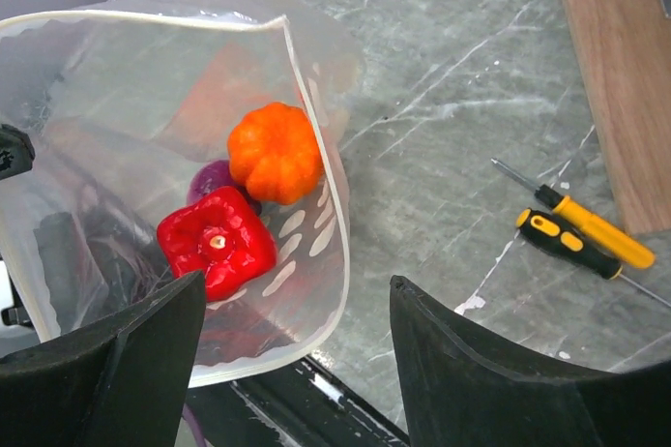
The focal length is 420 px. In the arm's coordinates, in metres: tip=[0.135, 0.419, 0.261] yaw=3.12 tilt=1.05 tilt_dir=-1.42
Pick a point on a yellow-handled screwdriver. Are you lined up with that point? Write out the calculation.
Yellow-handled screwdriver: at (629, 251)
Where the gripper would land if lowered vertically: (380, 290)
Gap right in the picture ≈ 0.197 m
Gap up in the picture ≈ 0.030 m
Picture right, in the arm's axes = (cos(yaw), sin(yaw)) = (cos(3.12), sin(3.12)) = (-1.000, 0.022)
Picture up, in the arm's axes = (-sin(yaw), cos(yaw)) = (-0.022, -1.000)
Move = gap right · picture right + gap up · picture up = 0.197 · (-1.000, 0.022) + 0.030 · (-0.022, -1.000) = (-0.198, -0.026) m
New position = tip + move = (0.135, 0.419) + (-0.198, -0.026) = (-0.063, 0.393) m
Length of the move = √((-0.198)² + (-0.026)²) = 0.200 m
Lined up (within 0.02 m)? 0.200 ≥ 0.02, so no
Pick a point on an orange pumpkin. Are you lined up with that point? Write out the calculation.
Orange pumpkin: at (277, 164)
Where the gripper would land if lowered vertically: (380, 290)
Gap right in the picture ≈ -0.063 m
Gap up in the picture ≈ 0.093 m
Picture right, in the arm's axes = (cos(yaw), sin(yaw)) = (cos(3.12), sin(3.12)) = (-1.000, 0.022)
Picture up, in the arm's axes = (-sin(yaw), cos(yaw)) = (-0.022, -1.000)
Move = gap right · picture right + gap up · picture up = -0.063 · (-1.000, 0.022) + 0.093 · (-0.022, -1.000) = (0.061, -0.094) m
New position = tip + move = (0.135, 0.419) + (0.061, -0.094) = (0.196, 0.325) m
Length of the move = √(0.061² + (-0.094)²) = 0.112 m
Lined up (within 0.02 m)? 0.112 ≥ 0.02, so no
